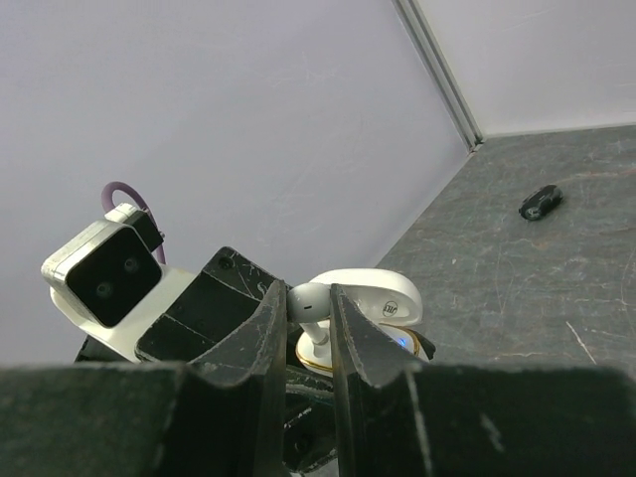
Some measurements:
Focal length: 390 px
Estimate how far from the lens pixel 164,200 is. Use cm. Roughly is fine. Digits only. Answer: 61
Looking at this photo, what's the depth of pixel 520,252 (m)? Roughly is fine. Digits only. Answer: 0.55
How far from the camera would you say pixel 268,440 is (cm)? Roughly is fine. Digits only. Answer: 6
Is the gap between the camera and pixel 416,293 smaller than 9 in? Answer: yep
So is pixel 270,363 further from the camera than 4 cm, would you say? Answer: yep
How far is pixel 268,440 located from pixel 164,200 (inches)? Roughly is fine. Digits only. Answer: 23
